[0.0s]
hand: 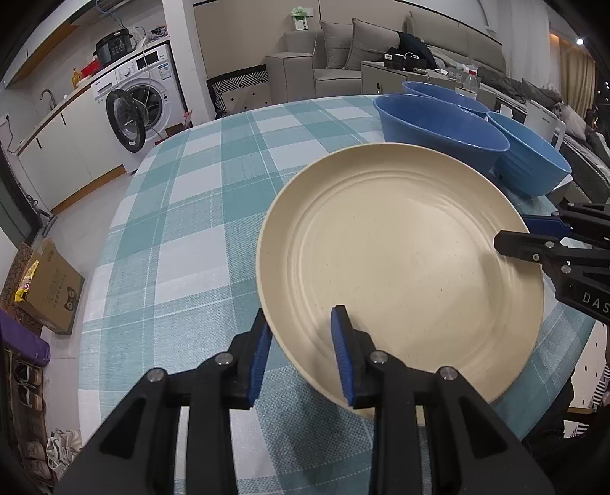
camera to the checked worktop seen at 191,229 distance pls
~23.1 centimetres
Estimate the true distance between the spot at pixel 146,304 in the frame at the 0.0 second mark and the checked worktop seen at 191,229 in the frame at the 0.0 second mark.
~9.4 centimetres
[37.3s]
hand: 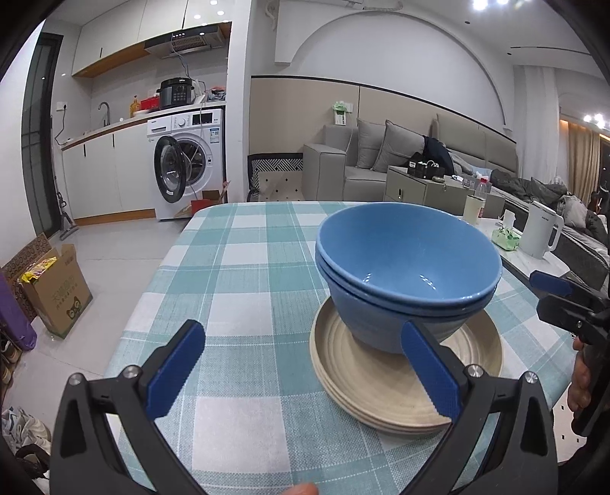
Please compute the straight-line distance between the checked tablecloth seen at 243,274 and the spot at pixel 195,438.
~23.9 centimetres
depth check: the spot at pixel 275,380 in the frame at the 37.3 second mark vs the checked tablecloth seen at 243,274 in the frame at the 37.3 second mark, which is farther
The checked tablecloth seen at 243,274 in the frame at the 37.3 second mark
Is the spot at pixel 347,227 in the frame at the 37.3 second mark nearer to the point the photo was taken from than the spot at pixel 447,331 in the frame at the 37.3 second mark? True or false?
False
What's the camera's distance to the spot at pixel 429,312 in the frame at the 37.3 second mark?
~11.9 centimetres
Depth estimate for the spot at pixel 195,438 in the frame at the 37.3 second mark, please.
~12.8 centimetres
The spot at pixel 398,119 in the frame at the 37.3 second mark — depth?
~198.7 centimetres
